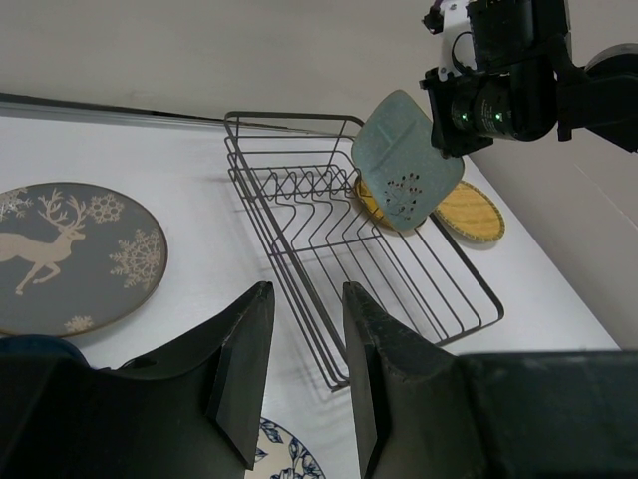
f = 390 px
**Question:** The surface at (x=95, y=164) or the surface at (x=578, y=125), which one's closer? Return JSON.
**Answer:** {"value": "surface at (x=578, y=125)"}

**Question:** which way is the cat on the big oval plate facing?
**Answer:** It's not a cat, it's a deer with antlers, and it faces right.

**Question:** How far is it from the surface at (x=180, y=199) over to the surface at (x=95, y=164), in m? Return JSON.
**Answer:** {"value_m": 0.126}

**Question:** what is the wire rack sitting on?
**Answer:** a white tabletop

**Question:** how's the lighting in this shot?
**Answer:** It's fairly dim, with the black gripper parts looking especially dark.

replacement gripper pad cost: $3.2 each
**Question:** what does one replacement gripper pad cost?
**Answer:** $3.2

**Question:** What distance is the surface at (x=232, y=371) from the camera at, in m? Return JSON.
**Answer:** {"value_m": 0.085}

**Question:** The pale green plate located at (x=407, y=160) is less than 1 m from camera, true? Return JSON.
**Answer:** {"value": true}

